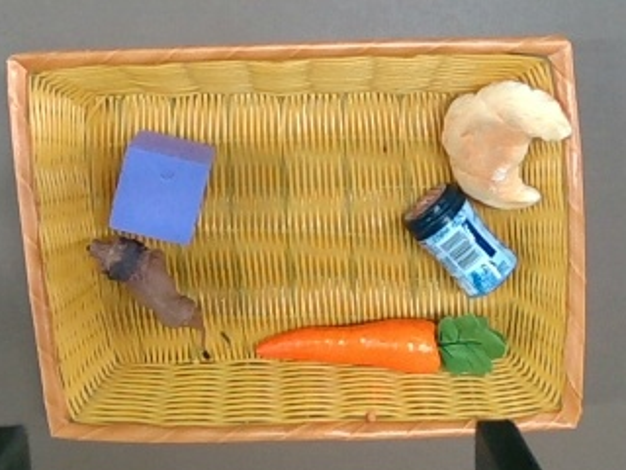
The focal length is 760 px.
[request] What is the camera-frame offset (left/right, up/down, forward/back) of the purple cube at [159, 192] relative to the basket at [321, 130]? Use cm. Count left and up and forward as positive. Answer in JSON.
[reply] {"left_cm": 11.4, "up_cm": -4.6, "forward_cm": -5.8}
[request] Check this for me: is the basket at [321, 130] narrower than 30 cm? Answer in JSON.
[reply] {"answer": false}
